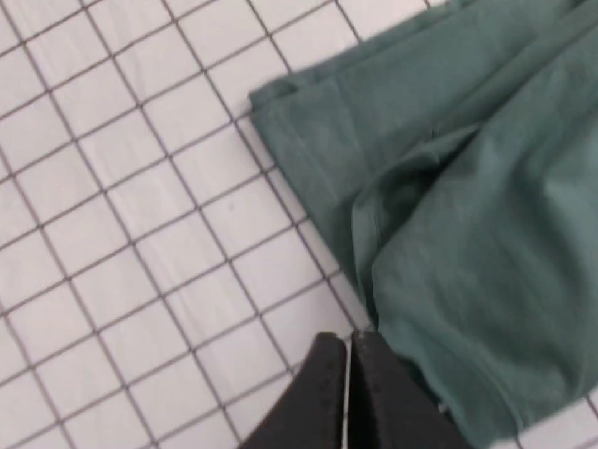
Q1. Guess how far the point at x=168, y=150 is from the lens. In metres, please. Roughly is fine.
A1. 0.36 metres.

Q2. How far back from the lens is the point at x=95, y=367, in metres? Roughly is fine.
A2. 0.35 metres.

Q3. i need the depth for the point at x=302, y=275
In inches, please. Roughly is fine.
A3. 13 inches.

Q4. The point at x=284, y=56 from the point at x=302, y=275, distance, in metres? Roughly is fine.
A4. 0.14 metres.

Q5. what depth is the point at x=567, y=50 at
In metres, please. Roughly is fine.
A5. 0.28 metres.

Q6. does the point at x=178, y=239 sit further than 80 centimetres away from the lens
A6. No.

